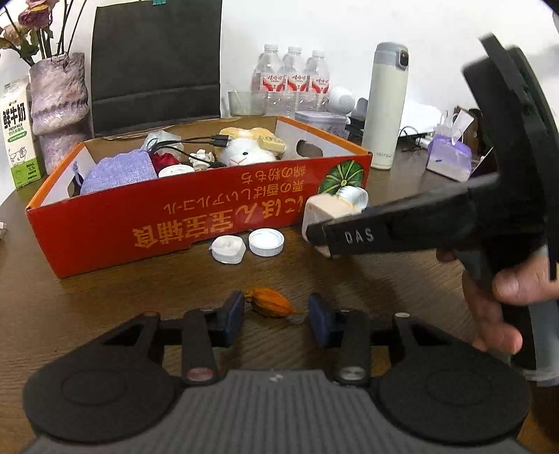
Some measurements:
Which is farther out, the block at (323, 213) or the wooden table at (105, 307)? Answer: The block.
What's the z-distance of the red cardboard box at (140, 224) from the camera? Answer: 17.8 centimetres.
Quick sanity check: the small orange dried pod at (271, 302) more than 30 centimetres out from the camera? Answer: No.
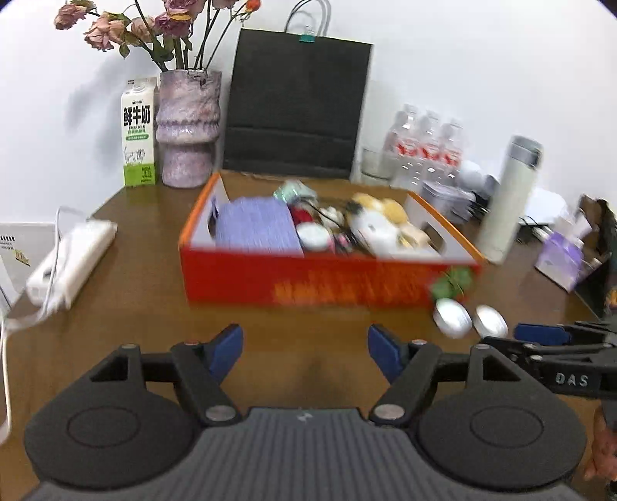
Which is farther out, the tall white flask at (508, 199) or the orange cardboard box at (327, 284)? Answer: The tall white flask.
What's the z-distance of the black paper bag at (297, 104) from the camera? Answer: 47.0 centimetres.
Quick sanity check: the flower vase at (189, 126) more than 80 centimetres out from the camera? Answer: No.
